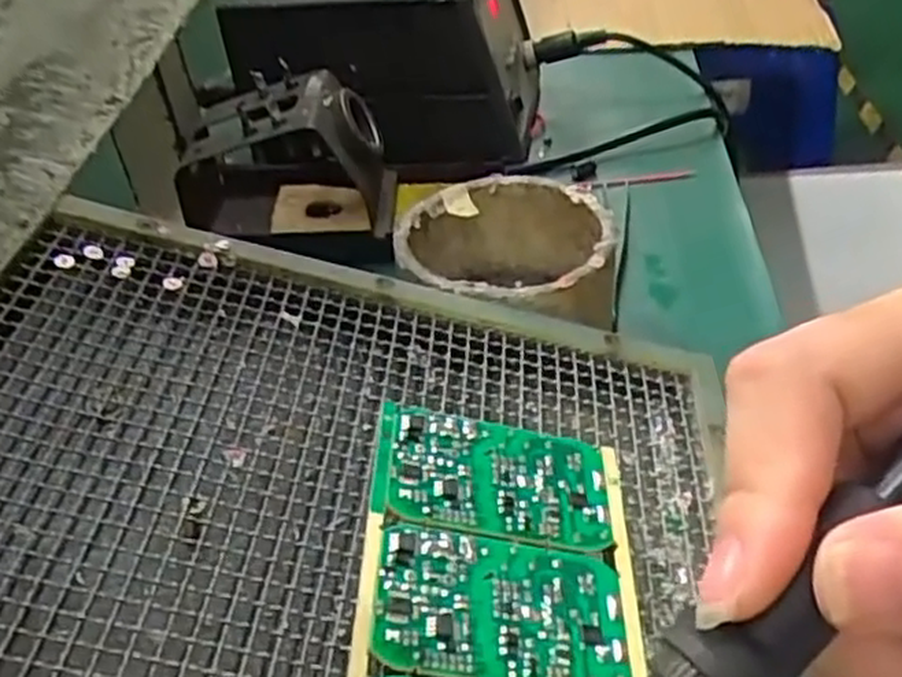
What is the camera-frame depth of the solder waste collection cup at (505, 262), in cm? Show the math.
Edges: (396, 224), (617, 277)
Real size parallel to the image plane ≈ 9.5 cm
Apparent size = √((617 - 396)² + (277 - 224)²) = 227 px
Focal length ≈ 880 px
Depth = focal length × real size / apparent size = 880 × 9.5 / 227 = 36.8 cm
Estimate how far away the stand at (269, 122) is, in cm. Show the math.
Edges: (199, 112), (397, 179)
Real size parallel to the image plane ≈ 10.8 cm
Apparent size = √((397 - 199)² + (179 - 112)²) = 209 px
Depth = focal length × real size / apparent size = 880 × 10.8 / 209 = 45.5 cm
